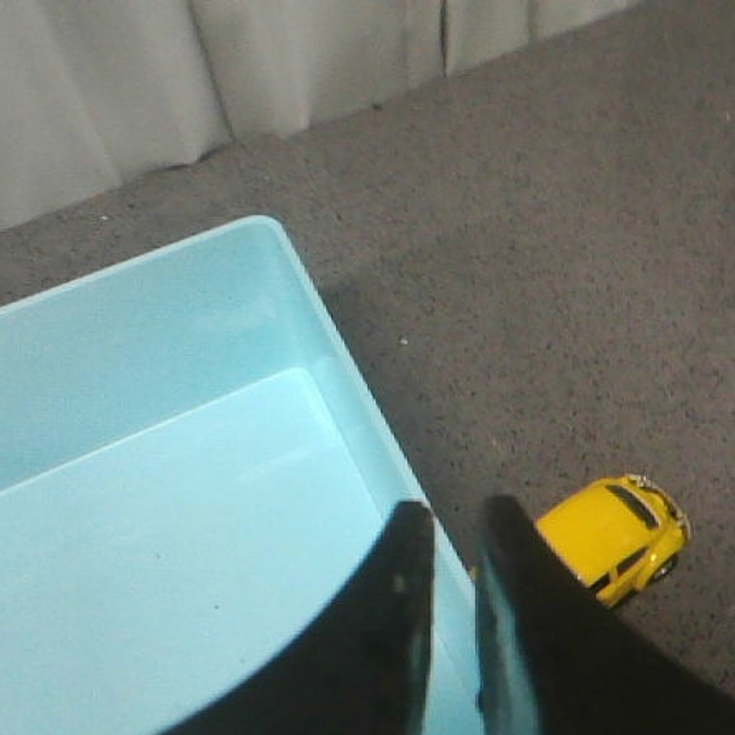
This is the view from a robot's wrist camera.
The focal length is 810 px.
**If the gripper moved a little to the right in this view, would it get closer to the yellow beetle?**
yes

**If you stood in front of the camera looking at it, would the yellow beetle be on your right?**
no

